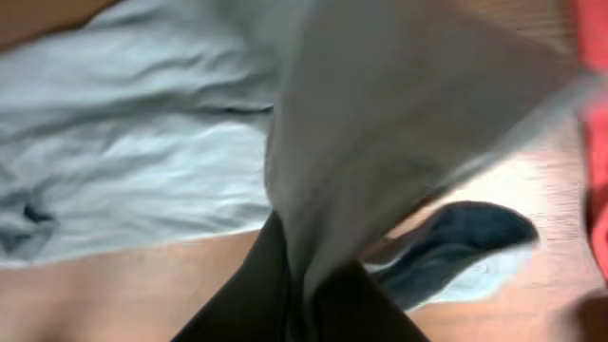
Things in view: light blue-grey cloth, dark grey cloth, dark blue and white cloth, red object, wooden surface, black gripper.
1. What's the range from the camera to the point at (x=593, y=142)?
Roughly 205 mm
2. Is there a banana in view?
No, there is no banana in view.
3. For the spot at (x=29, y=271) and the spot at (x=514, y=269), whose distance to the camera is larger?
The spot at (x=29, y=271)
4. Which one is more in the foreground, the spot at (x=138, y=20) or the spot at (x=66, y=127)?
The spot at (x=138, y=20)
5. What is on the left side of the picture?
A light blue-grey cloth
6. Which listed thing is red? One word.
Object
